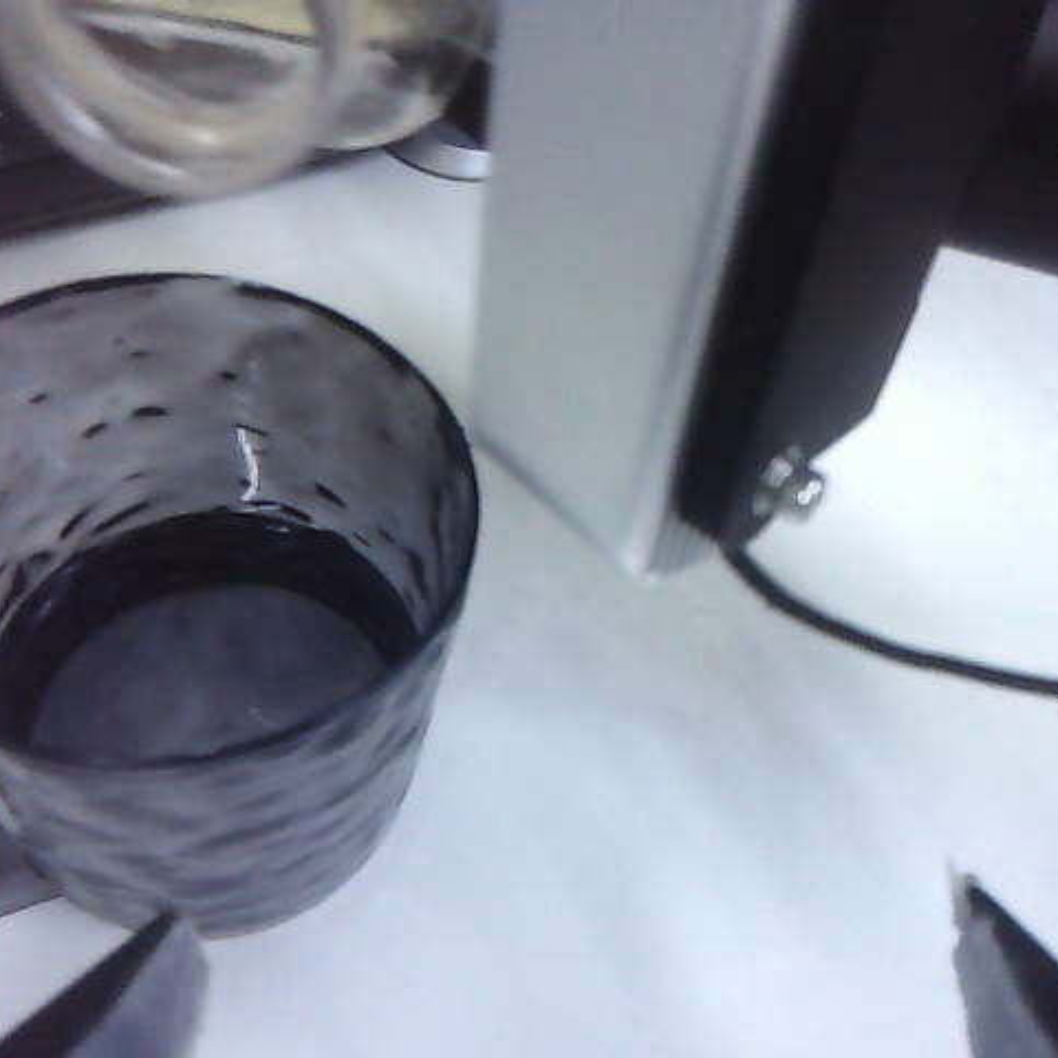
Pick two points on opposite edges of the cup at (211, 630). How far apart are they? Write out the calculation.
True size ≈ 11.3 cm
Opposite edges: (211, 276), (211, 935)
Apparent size = 935 − 276 = 659 px
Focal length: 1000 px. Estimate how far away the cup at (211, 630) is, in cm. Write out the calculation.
Depth = focal length × true size ÷ apparent size = 1000 × 11.3 ÷ 659 = 17.1 cm
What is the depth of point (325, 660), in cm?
20.9
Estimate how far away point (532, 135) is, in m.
0.073
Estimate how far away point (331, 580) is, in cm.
20.5
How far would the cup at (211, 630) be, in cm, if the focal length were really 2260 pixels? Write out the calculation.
Depth = focal length × true size ÷ apparent size = 2260 × 11.3 ÷ 659 = 38.8 cm
